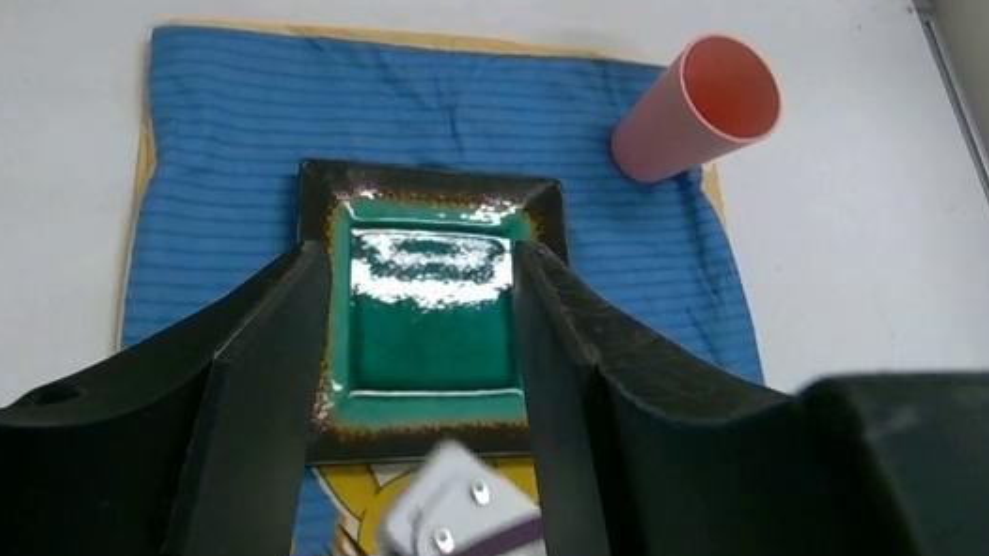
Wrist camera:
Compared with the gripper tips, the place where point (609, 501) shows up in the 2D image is lower.
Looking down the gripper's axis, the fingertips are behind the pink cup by 287 mm.
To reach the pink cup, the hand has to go right.
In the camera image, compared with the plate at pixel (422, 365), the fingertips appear higher.
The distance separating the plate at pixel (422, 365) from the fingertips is 381 mm.
